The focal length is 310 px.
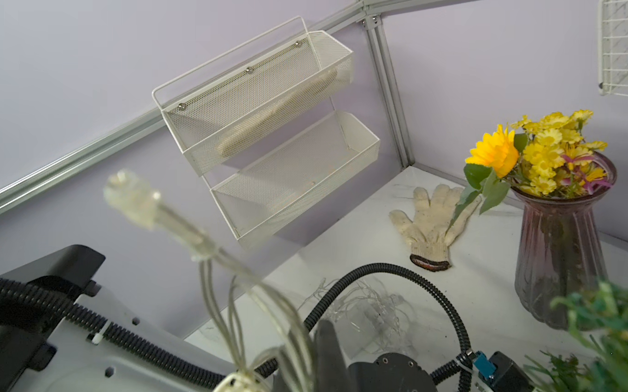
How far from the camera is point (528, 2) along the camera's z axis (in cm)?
41.1

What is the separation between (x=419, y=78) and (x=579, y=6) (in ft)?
1.05

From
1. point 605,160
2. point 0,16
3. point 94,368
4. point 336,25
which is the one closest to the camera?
point 94,368

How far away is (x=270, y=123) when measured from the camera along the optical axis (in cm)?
51.1

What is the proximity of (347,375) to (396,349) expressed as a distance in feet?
1.51

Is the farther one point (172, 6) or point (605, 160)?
point (172, 6)

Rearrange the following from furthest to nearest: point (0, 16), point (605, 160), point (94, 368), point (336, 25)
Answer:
point (336, 25)
point (0, 16)
point (605, 160)
point (94, 368)

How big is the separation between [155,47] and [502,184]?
0.56 metres

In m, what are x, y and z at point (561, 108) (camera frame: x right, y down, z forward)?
(0.375, -0.125, 0.465)

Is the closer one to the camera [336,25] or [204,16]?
[204,16]

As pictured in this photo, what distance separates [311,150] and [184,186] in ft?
0.89

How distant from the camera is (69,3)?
0.44 meters

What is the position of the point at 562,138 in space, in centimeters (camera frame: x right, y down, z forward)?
(25.1, -5.5, 31.4)

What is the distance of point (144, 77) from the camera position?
52.2 centimetres

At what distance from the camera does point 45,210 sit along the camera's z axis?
1.702 ft

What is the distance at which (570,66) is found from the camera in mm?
423

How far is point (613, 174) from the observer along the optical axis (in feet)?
1.04

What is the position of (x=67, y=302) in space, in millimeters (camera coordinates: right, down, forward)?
(-160, 64, 205)

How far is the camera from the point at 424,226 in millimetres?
644

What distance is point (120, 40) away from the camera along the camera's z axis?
48.8 cm

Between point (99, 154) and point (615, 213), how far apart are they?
0.83 meters

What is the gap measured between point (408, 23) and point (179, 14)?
0.44m

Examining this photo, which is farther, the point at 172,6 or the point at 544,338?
the point at 172,6
